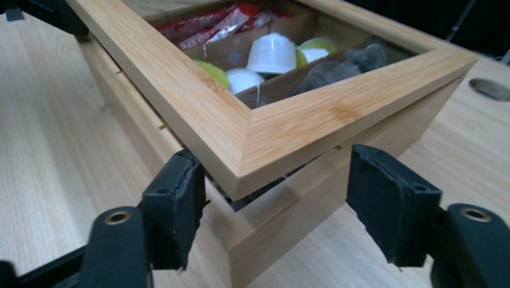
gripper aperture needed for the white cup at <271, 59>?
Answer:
1.5 inches
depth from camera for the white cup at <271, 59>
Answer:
8.6 inches
